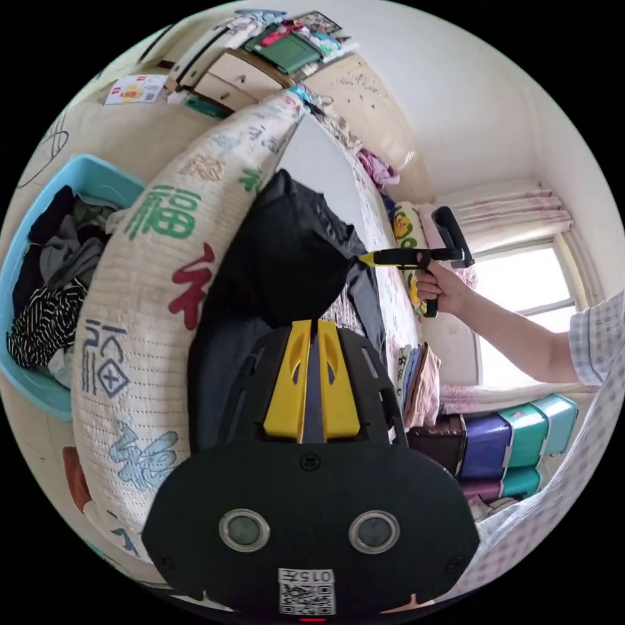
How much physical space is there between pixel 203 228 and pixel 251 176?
187 mm

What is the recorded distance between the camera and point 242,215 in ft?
0.852

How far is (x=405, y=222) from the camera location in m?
1.388

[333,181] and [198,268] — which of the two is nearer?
[198,268]

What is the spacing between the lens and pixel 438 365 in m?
0.873

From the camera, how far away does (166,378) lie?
5.61 inches

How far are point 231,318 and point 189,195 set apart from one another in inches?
7.74

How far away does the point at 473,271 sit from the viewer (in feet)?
3.654

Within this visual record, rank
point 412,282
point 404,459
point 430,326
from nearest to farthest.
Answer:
1. point 404,459
2. point 412,282
3. point 430,326

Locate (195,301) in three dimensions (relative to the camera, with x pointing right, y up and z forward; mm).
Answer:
(-138, 20, 186)

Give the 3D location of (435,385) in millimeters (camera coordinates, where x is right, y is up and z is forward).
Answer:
(802, -445, 998)

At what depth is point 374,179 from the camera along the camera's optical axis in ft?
4.531

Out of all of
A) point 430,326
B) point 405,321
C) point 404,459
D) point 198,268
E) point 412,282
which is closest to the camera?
point 404,459

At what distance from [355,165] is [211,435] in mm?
1656

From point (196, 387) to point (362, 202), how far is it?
1122 mm

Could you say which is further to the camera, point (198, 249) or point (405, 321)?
point (405, 321)

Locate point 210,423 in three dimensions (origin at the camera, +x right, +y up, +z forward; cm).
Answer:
(-10.7, -10.9, 15.3)

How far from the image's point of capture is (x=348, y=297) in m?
0.446

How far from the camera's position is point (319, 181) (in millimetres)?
488

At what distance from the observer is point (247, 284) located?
0.226 m

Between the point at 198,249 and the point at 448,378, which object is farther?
the point at 448,378

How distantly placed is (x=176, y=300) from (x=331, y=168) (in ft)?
2.569

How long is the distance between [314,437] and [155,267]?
0.314 meters
